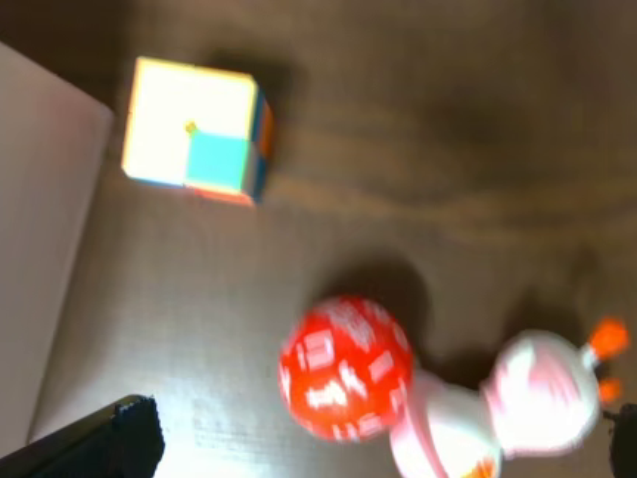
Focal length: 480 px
Which side of the frame, right or left, would you cut away to lose the colourful cube at (x=198, y=137) while keeping the red ball?
a: left
b: right
a
From the camera's viewpoint, would 'go left of the red ball' be a good hint for finding the colourful cube at (x=198, y=137)?
a: yes
b: no
a
